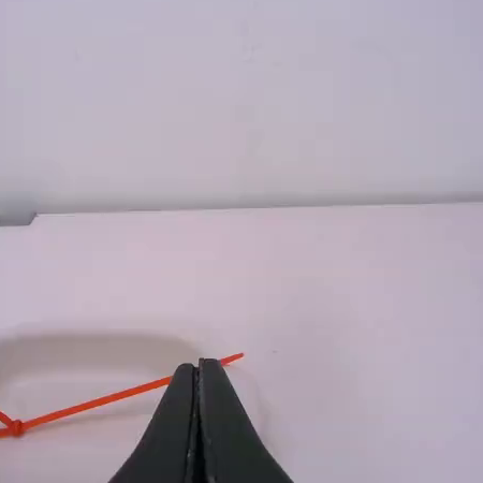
Depth aside, aligning with the strap needs a move of 12.8 cm to the left and 17.9 cm down.
